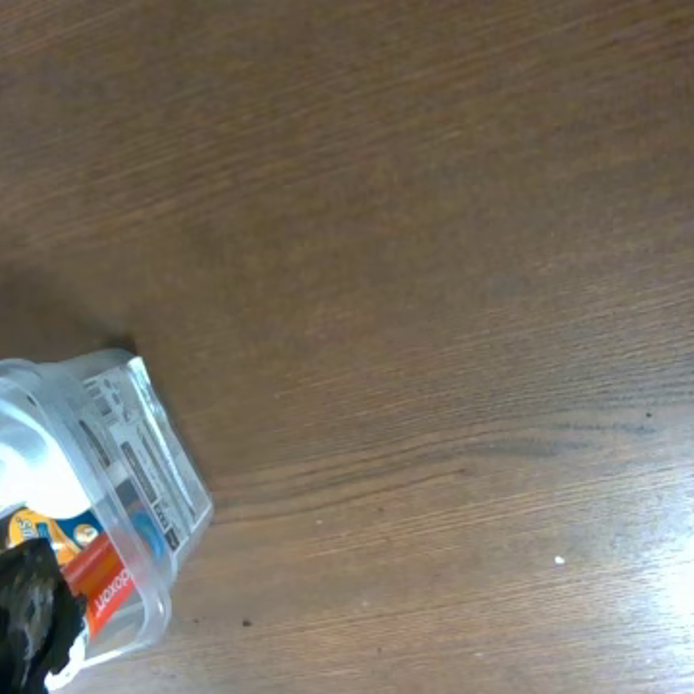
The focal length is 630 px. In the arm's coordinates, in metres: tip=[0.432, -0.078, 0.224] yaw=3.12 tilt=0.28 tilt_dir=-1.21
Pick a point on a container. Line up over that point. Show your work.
Container: at (43, 436)
Spot straight below the gripper: (412, 340)
Gap right in the picture ≈ -0.140 m
Gap up in the picture ≈ -0.027 m
Picture right, in the arm's axes = (cos(yaw), sin(yaw)) = (cos(3.12), sin(3.12)) = (-1.000, 0.022)
Picture up, in the arm's axes = (-sin(yaw), cos(yaw)) = (-0.022, -1.000)
Move = gap right × picture right + gap up × picture up = -0.140 × (-1.000, 0.022) + (-0.027) × (-0.022, -1.000) = (0.141, 0.024) m
New position = tip + move = (0.432, -0.078) + (0.141, 0.024) = (0.573, -0.054) m
Distance to move = √(0.141² + 0.024²) = 0.143 m
Lined up before the move (within 0.02 m)? 0.143 ≥ 0.02, so no
